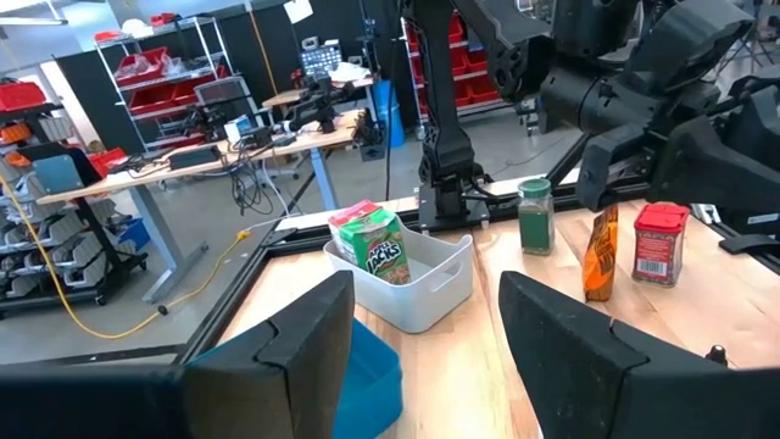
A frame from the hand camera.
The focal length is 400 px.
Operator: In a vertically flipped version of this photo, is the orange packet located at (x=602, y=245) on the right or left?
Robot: right
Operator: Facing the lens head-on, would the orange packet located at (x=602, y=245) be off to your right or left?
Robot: left
